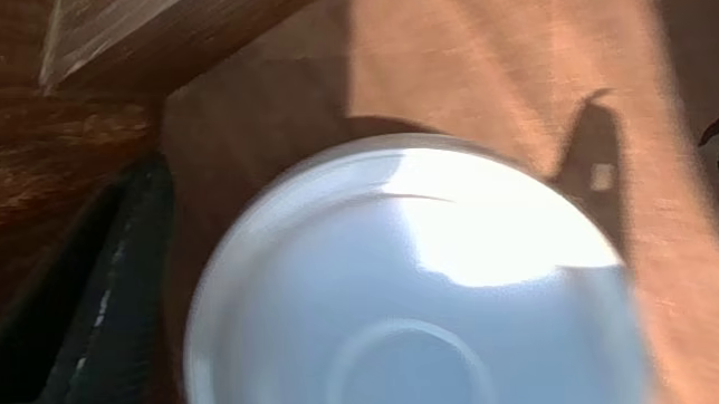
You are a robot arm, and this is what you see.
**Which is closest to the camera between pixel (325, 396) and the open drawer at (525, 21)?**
pixel (325, 396)

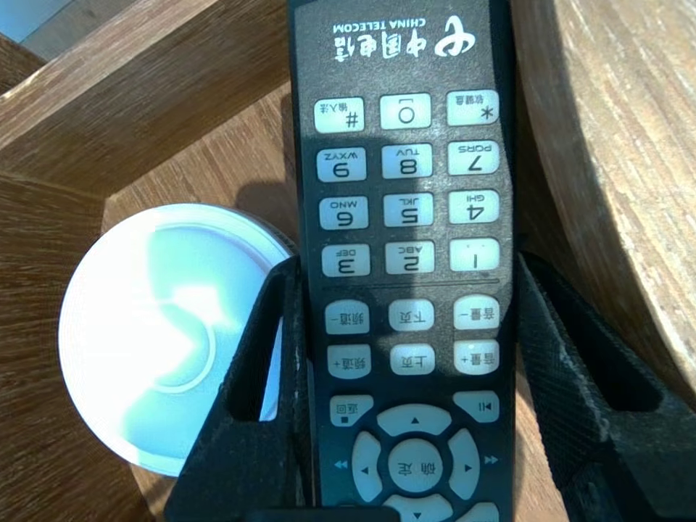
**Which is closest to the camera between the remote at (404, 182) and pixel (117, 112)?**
the remote at (404, 182)

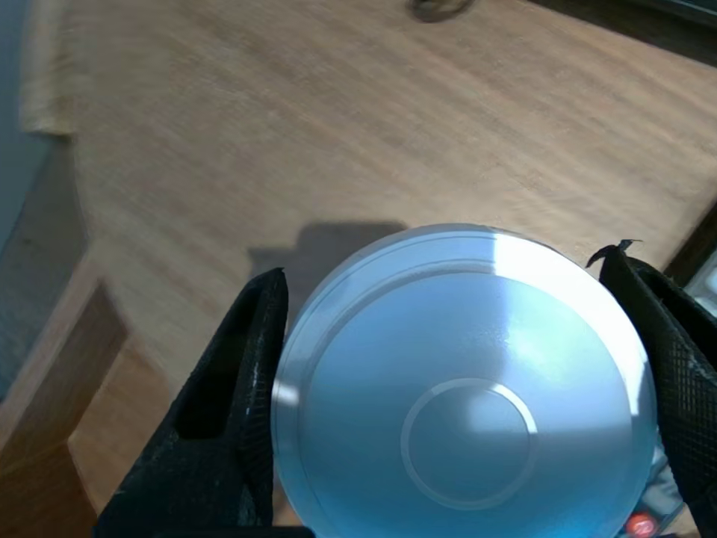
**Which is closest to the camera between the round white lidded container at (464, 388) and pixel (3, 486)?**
the round white lidded container at (464, 388)

